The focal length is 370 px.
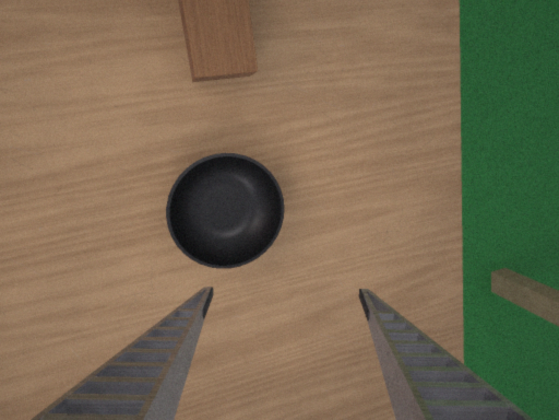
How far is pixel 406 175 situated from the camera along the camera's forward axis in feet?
1.361

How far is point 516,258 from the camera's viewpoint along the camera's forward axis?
5.578 feet

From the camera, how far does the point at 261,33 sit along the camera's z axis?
340mm

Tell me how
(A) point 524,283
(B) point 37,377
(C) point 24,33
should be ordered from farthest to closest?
1. (A) point 524,283
2. (B) point 37,377
3. (C) point 24,33

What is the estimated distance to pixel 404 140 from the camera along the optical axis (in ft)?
1.328

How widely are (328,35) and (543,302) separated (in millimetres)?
1551

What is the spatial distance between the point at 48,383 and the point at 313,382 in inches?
10.84

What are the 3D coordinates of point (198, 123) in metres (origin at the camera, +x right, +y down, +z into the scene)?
(-0.074, -0.079, 0.341)

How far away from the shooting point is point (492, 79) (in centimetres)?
145.8

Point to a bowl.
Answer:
(225,210)

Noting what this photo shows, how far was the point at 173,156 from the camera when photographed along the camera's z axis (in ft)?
1.119

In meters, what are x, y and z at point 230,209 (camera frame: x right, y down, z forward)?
(-0.047, -0.001, 0.363)

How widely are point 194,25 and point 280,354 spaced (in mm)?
337

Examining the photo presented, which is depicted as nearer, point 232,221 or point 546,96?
point 232,221

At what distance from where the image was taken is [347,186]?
0.397 meters

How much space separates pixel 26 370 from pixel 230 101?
0.311 meters

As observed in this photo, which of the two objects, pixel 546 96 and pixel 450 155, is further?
pixel 546 96

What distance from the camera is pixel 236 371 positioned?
408 millimetres
